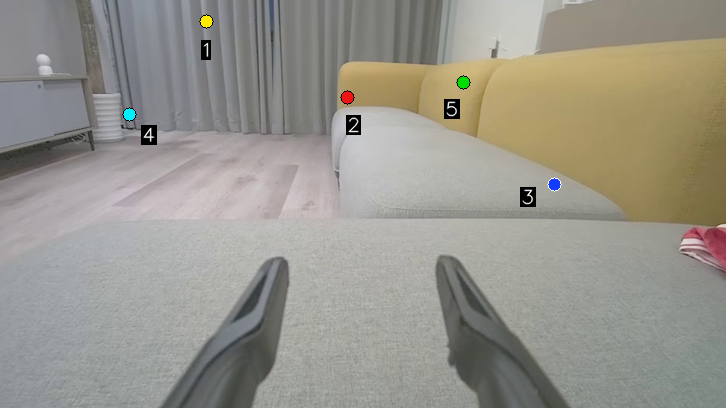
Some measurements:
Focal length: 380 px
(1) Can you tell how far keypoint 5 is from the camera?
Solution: 1.94 m.
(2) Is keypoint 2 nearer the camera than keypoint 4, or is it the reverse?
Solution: Keypoint 2.
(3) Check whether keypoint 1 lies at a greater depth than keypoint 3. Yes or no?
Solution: Yes.
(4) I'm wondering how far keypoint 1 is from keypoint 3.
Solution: 3.53 m.
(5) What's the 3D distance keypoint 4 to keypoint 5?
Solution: 3.18 m.
